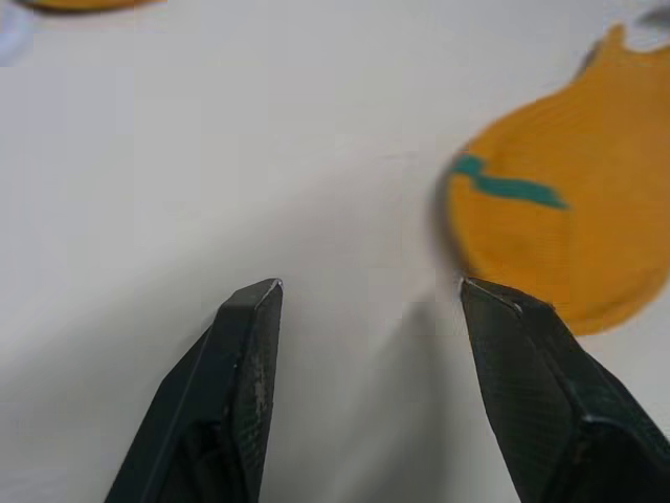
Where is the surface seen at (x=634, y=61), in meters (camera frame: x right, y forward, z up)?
(0.154, 0.209, 0.098)

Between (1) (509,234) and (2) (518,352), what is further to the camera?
(1) (509,234)

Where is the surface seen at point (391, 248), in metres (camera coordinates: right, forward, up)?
(0.016, 0.121, 0.001)

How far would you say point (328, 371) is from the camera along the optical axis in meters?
0.099

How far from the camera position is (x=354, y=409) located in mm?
96

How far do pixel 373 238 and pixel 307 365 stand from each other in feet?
0.140

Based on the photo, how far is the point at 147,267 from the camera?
102mm

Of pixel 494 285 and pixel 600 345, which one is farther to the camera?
pixel 600 345

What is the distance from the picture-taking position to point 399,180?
13.5cm

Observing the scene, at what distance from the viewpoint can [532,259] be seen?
0.406 feet

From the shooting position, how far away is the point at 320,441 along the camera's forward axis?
0.090m

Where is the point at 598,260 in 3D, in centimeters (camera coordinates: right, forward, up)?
(8.5, 13.1, -0.3)

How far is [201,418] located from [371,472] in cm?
5.0

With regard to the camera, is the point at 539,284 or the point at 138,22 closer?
the point at 539,284

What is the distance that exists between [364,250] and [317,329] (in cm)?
2.8

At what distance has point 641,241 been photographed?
0.464 feet

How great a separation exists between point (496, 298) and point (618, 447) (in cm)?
3.1

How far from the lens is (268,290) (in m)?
0.083

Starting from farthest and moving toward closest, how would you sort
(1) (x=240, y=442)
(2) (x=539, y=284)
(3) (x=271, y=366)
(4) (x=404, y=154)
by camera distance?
1. (4) (x=404, y=154)
2. (2) (x=539, y=284)
3. (3) (x=271, y=366)
4. (1) (x=240, y=442)

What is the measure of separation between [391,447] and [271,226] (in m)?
0.064

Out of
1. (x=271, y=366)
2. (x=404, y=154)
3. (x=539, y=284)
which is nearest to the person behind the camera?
(x=271, y=366)

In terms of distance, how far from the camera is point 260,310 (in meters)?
0.075

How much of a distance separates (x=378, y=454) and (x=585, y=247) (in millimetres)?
94
